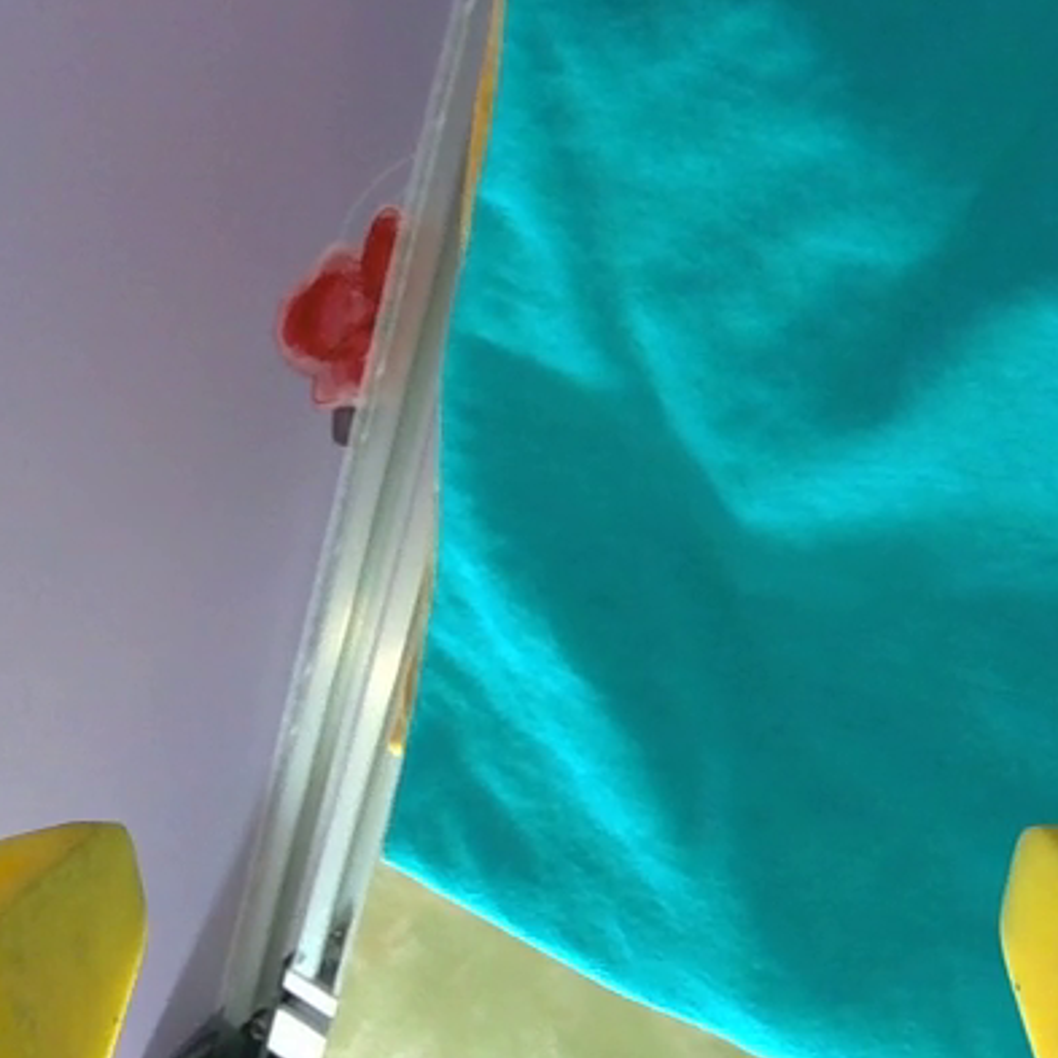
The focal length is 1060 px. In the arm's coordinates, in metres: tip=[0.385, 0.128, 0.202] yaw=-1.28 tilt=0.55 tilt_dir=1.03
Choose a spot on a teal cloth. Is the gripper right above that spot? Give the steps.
Teal cloth: pixel (930, 424)
Where the gripper would land: (788, 600)
Offset right in the image ≈ 0.023 m
Offset up in the image ≈ 0.031 m
Image right, in the arm's axes = (cos(yaw), sin(yaw)) = (cos(-1.28), sin(-1.28)) = (0.287, -0.958)
Image up, in the arm's axes = (-sin(yaw), cos(yaw)) = (0.958, 0.287)
Move = offset right · image right + offset up · image up = 0.023 · (0.287, -0.958) + 0.031 · (0.958, 0.287) = (0.036, -0.013) m
New position = tip + move = (0.385, 0.128) + (0.036, -0.013) = (0.421, 0.115) m
Length of the move = √(0.036² + (-0.013)²) = 0.038 m
Lined up (within 0.02 m)? 0.038 ≥ 0.02, so no
